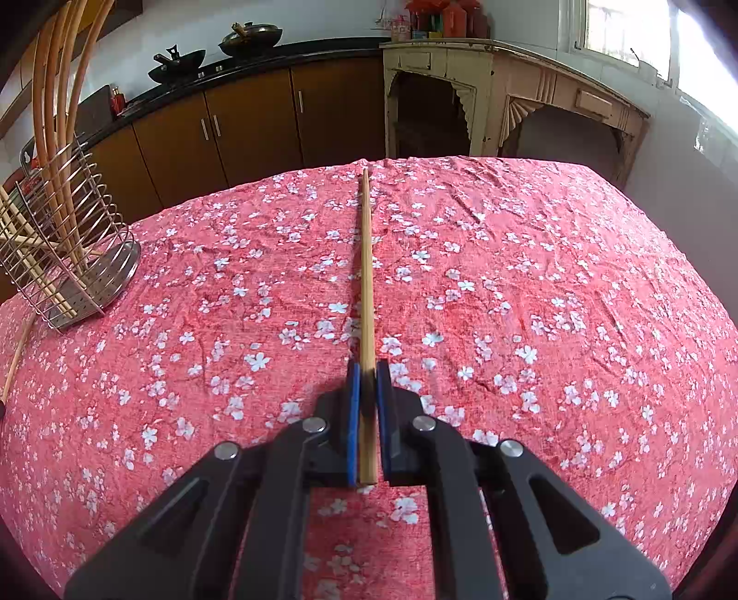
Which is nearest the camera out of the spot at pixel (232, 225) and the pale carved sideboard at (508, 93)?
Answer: The spot at pixel (232, 225).
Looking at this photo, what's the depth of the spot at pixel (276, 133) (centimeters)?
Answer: ~101.8 cm.
